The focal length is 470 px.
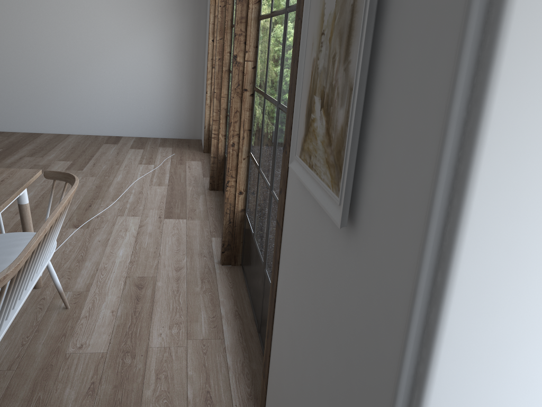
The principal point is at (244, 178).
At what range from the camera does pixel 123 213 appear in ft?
13.9

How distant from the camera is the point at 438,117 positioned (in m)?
0.57

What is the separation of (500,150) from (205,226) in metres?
3.63

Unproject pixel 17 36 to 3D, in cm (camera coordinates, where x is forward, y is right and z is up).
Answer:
(690, -335, 209)

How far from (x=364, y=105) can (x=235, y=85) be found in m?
2.30

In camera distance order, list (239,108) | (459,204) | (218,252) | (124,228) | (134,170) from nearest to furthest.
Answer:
(459,204) < (239,108) < (218,252) < (124,228) < (134,170)

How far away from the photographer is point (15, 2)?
6.77 meters

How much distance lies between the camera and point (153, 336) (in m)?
2.52

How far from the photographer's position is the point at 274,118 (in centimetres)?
235

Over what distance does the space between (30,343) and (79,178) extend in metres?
2.98

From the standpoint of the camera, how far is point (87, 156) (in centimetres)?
612

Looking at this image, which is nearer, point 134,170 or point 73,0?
point 134,170

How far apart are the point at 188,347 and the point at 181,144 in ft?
16.4

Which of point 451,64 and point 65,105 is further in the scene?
point 65,105

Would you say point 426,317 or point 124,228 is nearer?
point 426,317

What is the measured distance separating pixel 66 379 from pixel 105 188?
9.59ft

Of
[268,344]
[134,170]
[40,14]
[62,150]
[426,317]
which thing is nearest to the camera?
[426,317]

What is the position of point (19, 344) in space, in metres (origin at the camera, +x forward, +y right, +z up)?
(2.38, -1.14, -0.85)

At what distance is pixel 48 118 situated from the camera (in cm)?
728

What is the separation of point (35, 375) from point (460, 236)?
2.21 meters

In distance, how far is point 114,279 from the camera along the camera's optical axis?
309 cm

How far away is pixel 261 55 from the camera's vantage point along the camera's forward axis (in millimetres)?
2802

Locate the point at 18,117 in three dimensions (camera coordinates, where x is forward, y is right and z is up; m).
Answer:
(7.22, -3.48, 0.94)
